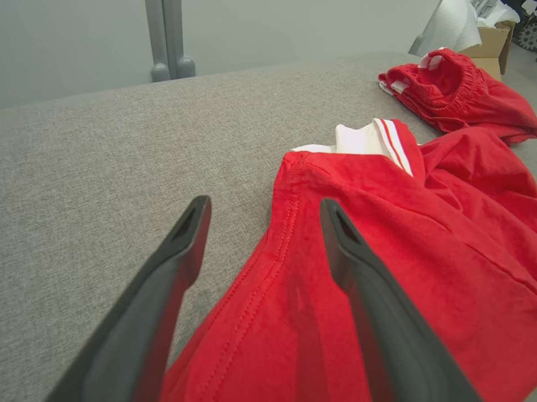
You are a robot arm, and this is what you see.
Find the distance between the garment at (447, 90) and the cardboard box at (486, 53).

109.5 centimeters

